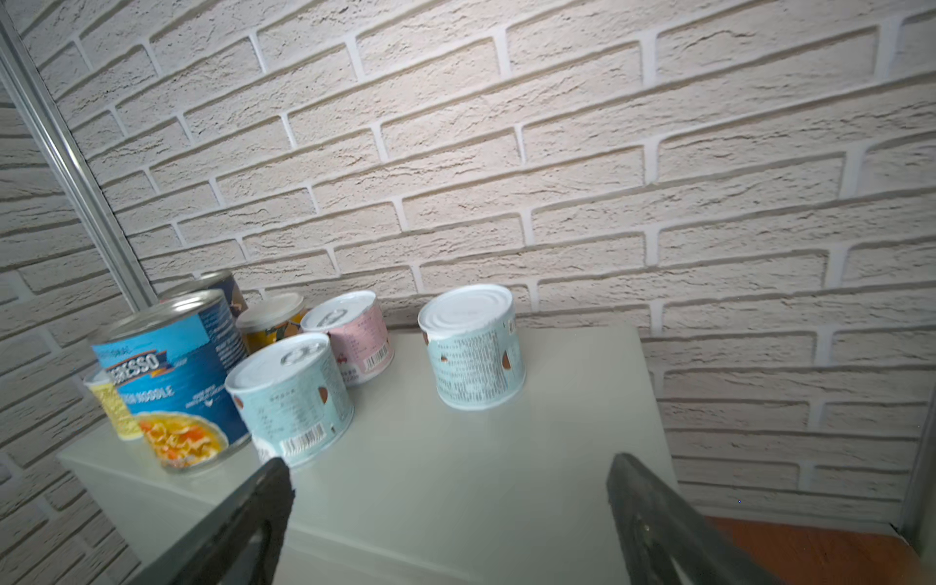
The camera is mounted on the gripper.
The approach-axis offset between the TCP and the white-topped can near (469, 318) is 14.5 cm.
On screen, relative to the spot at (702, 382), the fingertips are lower.
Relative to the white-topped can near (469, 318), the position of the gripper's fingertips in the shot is lower.
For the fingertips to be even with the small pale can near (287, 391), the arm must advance 10.9 cm.
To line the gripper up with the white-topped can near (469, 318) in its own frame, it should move 1.8 cm right and 4.2 cm down.
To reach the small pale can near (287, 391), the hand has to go left.
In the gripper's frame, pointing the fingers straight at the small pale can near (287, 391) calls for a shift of 10.7 cm left and 7.4 cm down.
